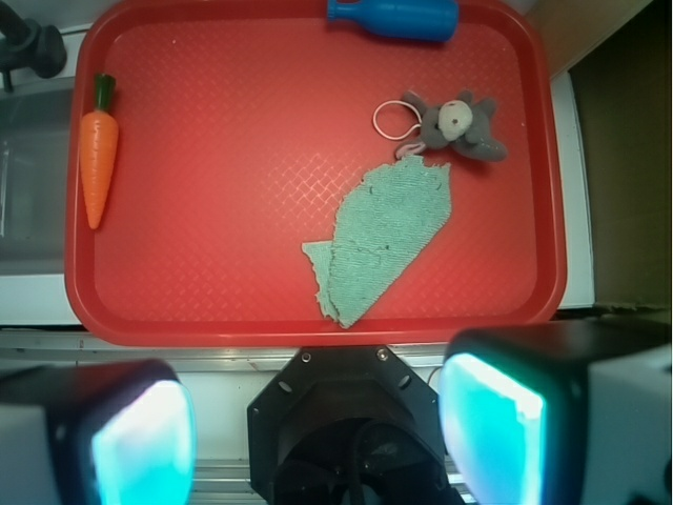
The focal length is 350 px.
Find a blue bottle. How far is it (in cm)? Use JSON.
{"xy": [394, 18], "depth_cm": 28.2}
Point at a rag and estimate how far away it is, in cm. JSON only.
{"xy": [383, 230], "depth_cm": 29.1}
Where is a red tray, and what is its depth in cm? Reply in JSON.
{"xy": [211, 295], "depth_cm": 29.1}
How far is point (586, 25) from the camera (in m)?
0.243
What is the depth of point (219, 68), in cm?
30.2
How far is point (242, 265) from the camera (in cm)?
29.3
